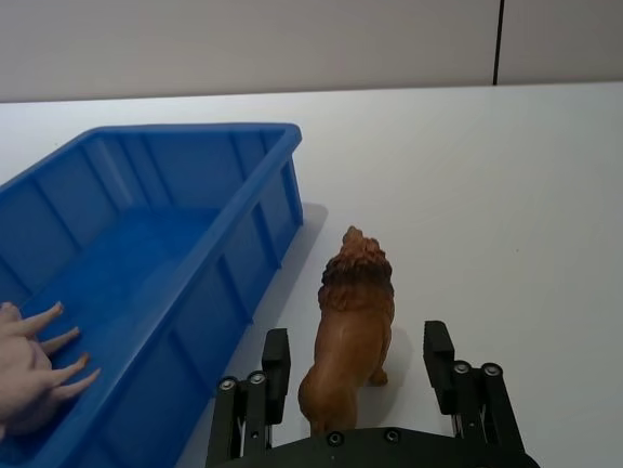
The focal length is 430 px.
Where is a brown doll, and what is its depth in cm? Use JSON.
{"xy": [355, 280], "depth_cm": 17.8}
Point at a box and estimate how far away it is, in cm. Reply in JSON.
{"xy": [233, 204], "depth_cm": 22.1}
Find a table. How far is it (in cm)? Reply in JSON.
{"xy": [541, 187], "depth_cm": 32.3}
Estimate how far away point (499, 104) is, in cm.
44.2
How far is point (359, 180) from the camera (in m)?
0.362
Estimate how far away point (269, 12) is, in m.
0.498
